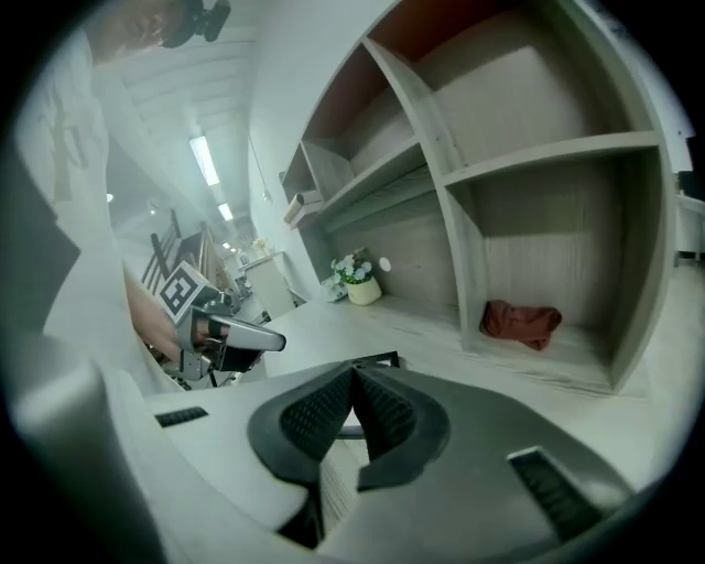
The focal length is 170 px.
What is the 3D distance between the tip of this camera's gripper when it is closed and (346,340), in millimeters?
321

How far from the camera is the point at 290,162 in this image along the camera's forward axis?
48.7 centimetres

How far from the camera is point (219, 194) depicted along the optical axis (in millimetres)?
2652

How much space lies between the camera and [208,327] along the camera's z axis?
0.551 feet

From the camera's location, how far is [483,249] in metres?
0.260

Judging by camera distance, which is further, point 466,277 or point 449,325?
point 449,325

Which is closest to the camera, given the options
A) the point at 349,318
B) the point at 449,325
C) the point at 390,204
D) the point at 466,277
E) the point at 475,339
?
the point at 466,277

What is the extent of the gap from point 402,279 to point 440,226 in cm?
20.8

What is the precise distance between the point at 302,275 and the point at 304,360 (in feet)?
4.437

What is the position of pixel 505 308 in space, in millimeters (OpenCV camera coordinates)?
(283, 58, 242)

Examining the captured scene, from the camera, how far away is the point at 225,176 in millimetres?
2264

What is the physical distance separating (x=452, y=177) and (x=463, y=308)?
185 millimetres

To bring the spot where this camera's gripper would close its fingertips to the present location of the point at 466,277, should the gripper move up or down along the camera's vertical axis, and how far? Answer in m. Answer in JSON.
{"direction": "up", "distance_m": 0.054}

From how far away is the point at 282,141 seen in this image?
788 millimetres

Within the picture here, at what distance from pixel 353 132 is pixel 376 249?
0.367 m

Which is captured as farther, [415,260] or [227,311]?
[415,260]

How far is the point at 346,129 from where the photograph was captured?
38.9 cm

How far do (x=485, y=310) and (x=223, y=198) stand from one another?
4.401 metres

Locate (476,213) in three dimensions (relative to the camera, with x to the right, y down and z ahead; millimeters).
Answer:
(220, -115, 244)

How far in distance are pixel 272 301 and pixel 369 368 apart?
1714 millimetres

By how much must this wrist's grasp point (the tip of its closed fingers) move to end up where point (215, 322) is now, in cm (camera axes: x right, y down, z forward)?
(-16.7, 0.3, 6.5)

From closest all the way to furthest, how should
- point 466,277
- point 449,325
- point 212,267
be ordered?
point 466,277 < point 449,325 < point 212,267

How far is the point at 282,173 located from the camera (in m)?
0.620

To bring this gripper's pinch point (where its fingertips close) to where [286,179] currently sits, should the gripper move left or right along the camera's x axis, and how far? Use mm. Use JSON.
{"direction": "left", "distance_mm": 263}

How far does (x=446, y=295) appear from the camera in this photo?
0.389 meters

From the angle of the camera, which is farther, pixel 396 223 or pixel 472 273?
pixel 396 223

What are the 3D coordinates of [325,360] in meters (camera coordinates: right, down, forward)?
(-0.063, 0.193, 0.358)
